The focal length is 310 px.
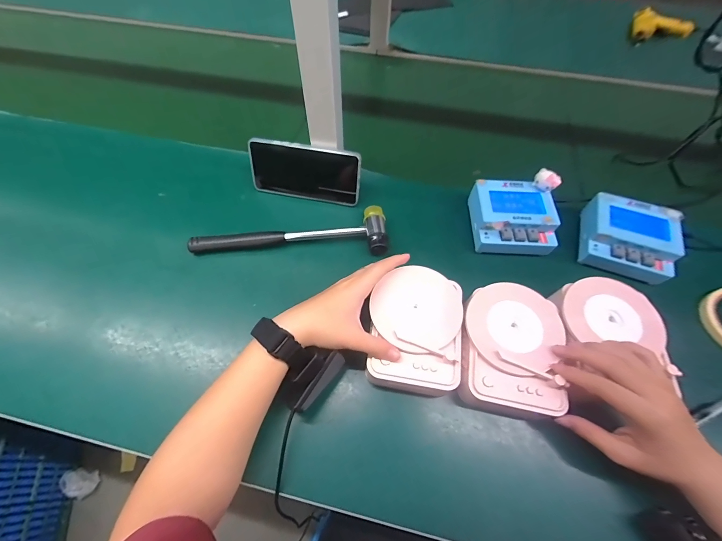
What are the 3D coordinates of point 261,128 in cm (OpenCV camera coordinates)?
(-25.4, -36.4, 80.0)

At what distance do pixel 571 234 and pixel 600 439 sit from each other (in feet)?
0.943

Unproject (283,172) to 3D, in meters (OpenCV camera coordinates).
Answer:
(-0.199, -0.250, 0.798)

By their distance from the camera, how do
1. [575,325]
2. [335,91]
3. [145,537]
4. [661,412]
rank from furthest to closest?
[335,91] → [575,325] → [661,412] → [145,537]

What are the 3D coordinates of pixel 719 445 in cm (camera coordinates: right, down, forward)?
(56.7, 27.8, 49.5)

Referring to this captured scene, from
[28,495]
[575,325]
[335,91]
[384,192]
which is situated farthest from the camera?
[28,495]

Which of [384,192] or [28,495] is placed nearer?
[384,192]

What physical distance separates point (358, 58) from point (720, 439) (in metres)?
1.006

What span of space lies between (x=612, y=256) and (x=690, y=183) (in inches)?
11.65

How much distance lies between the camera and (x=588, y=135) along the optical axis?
0.581 m

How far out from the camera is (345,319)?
0.318m

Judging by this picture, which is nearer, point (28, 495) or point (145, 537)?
point (145, 537)

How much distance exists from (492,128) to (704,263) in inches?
17.50

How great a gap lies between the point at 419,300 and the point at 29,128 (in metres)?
0.693

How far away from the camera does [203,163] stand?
0.584 m

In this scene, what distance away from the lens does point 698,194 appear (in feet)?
1.818

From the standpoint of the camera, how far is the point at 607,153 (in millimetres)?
564

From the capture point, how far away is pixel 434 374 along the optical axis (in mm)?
320

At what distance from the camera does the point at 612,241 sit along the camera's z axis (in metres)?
0.406

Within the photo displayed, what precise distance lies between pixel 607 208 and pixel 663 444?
0.953 feet

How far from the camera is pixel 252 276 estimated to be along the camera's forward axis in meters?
0.651

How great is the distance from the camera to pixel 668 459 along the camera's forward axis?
263 mm

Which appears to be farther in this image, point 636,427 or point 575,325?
point 575,325
